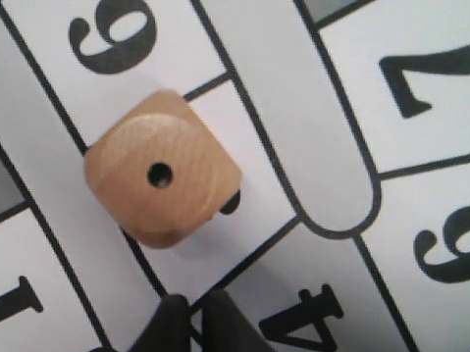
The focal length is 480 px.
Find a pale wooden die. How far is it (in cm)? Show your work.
Position in the image: (160, 172)
Endpoints: (117, 121), (202, 223)
Span in pixels = sqrt((202 - 117)^2 + (223 - 121)^2) = 133 px
Physical span ≈ 2.9 cm
Depth = focal length * physical span / span in pixels = 480 * 2.9 / 133 = 10.5 cm
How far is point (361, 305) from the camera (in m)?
0.137
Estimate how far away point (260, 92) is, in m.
0.131
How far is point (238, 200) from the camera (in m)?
0.135
